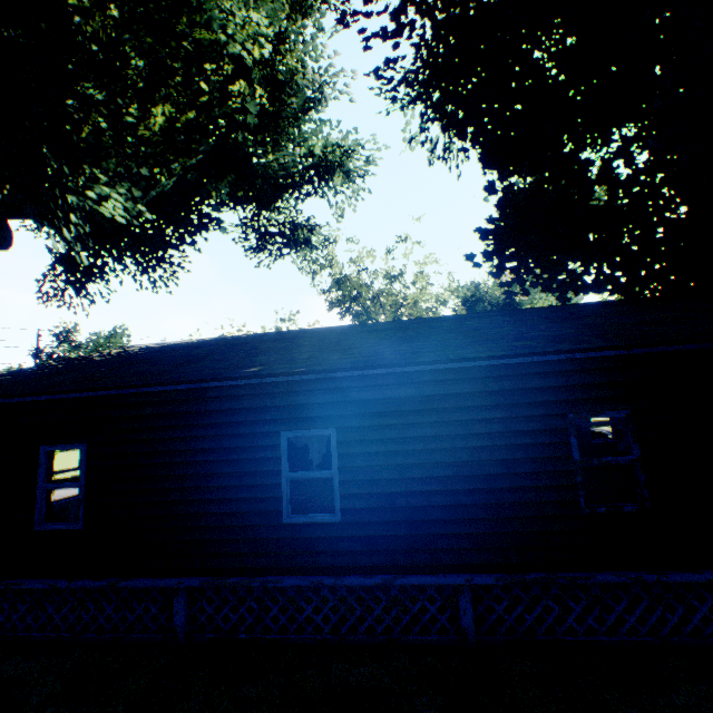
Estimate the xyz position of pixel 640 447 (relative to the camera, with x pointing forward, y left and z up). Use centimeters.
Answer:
(582, -463, -148)

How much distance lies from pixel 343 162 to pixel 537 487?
2807 centimetres

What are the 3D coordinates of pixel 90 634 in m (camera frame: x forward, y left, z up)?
(6.59, 4.91, -5.14)

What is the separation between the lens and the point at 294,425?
660 centimetres

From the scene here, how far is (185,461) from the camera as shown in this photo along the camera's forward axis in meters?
6.76

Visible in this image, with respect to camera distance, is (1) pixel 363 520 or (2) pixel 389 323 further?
(2) pixel 389 323

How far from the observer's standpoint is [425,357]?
17.8 ft

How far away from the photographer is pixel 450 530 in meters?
6.00

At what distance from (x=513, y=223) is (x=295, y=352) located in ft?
25.5

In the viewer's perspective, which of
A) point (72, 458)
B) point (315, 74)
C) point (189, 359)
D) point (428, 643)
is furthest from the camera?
point (72, 458)

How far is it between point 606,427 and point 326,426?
5255 cm

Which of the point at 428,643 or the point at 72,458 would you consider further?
the point at 72,458

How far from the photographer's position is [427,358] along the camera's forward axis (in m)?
5.32

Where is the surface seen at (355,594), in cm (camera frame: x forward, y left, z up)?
(611, 1, -408)

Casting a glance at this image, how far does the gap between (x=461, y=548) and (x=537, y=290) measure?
7699 centimetres

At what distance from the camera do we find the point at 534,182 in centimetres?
1273

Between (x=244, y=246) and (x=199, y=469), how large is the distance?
1041 inches

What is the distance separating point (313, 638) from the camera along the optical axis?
6074 millimetres

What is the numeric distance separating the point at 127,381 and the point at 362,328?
634 centimetres

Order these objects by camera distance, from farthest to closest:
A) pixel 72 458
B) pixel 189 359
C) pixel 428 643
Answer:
pixel 72 458 → pixel 189 359 → pixel 428 643

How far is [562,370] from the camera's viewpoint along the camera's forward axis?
6156mm

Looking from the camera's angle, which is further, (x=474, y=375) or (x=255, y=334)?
(x=255, y=334)

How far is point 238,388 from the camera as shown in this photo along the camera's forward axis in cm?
684
